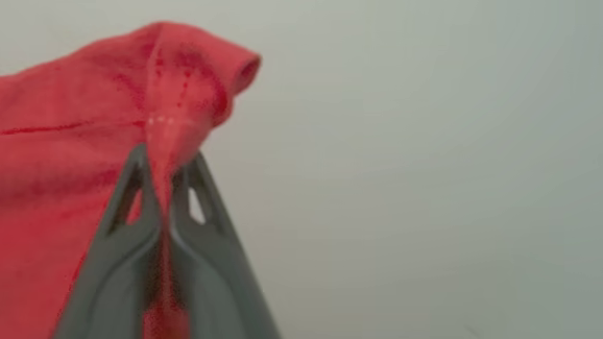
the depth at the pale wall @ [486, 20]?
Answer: 24.7 centimetres.
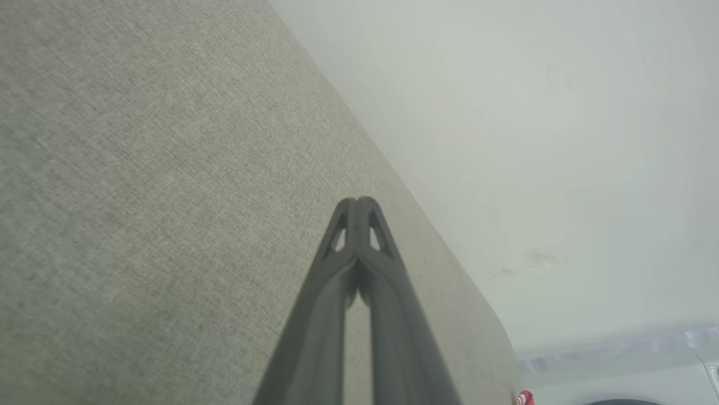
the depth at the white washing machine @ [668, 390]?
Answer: 84.1 centimetres.
